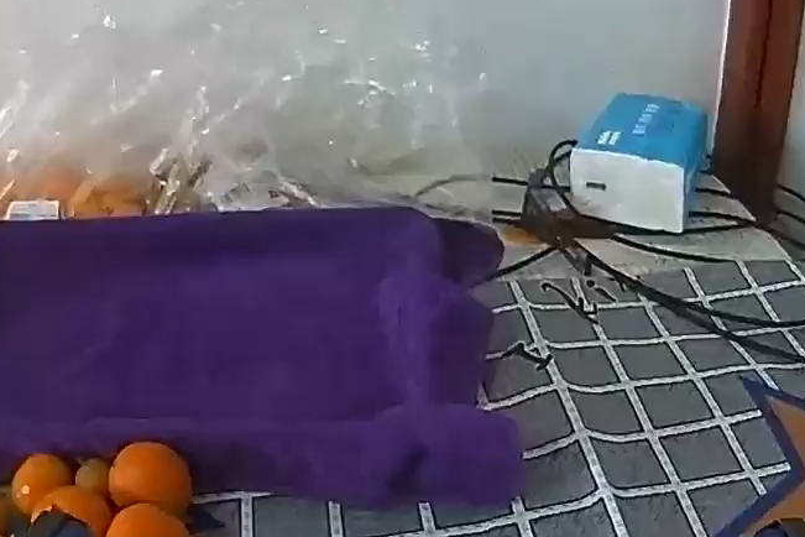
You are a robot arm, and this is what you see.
(1) What would you say the width of the white-and-blue box at column 637, row 166 is in cm? Number only.
Solution: 10
(2) Which is closer to the camera if you compare the purple towel at column 307, row 349 and the white-and-blue box at column 637, row 166?
Solution: purple towel
(3) Q: distance between the white-and-blue box at column 637, row 166 and the purple towel at column 307, row 349 in cm? Number only.
Solution: 28
